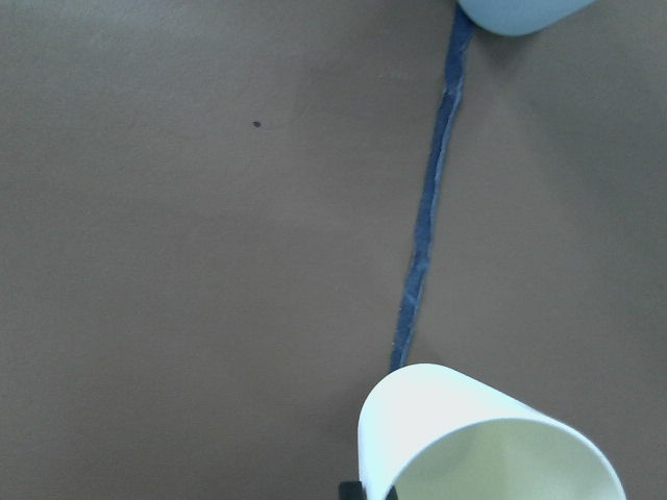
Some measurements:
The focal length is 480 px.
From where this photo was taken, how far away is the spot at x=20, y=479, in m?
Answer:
approximately 0.22 meters
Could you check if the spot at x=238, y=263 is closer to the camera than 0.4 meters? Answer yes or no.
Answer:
yes
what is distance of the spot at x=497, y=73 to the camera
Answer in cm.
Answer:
approximately 23 centimeters
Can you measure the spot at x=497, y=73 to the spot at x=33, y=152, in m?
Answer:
approximately 0.21 meters
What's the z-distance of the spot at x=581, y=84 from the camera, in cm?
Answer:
approximately 23 centimeters
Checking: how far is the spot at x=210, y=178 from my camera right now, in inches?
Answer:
approximately 9 inches
